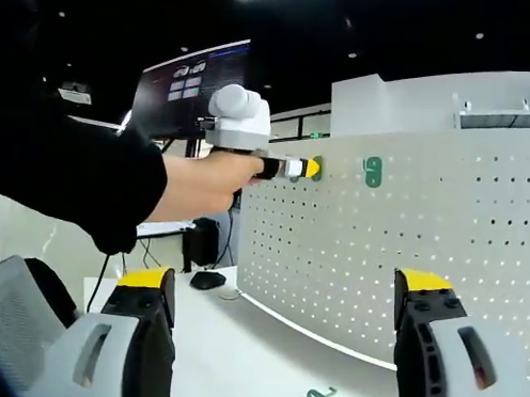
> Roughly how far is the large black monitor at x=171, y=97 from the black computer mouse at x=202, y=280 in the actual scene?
about 655 mm
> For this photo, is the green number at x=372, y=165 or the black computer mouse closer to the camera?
the green number
